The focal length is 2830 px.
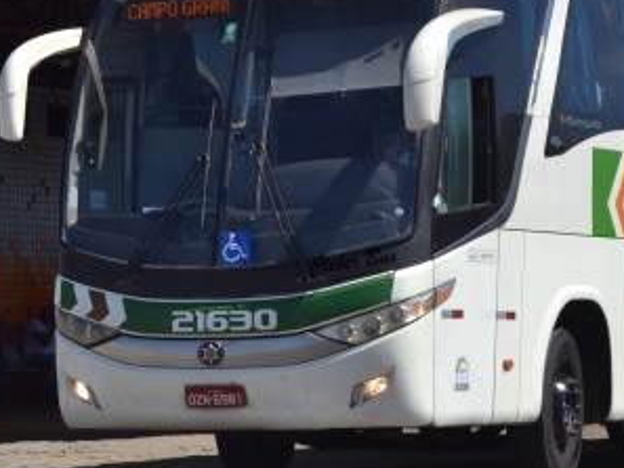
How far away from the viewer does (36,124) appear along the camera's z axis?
3854cm

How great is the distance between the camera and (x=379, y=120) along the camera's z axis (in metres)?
15.8

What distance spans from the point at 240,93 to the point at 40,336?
21.4 meters

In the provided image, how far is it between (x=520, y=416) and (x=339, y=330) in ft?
4.95

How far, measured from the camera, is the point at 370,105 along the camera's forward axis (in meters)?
15.8

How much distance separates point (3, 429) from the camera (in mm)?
28019

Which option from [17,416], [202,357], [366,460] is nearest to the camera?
[202,357]

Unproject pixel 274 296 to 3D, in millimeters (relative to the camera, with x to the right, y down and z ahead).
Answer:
(-209, 348, 15682)

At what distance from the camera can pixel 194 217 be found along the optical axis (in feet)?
52.4

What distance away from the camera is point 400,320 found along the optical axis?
1561cm

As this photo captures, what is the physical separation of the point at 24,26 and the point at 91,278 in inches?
680

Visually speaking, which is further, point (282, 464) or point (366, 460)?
point (366, 460)

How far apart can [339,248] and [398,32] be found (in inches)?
51.3

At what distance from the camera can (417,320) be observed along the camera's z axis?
51.3 feet

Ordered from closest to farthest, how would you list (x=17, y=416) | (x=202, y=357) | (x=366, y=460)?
(x=202, y=357) → (x=366, y=460) → (x=17, y=416)

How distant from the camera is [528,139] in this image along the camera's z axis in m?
16.5

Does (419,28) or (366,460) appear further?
(366,460)

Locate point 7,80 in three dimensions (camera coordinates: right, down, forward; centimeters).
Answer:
(-177, -89, 1648)

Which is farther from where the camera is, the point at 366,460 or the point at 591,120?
the point at 366,460

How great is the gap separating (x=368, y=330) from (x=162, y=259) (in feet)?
4.20

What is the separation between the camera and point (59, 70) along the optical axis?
37004mm

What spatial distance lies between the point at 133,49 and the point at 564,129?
263 cm

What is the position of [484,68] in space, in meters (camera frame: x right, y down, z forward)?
(0.98, -0.95, 16.13)
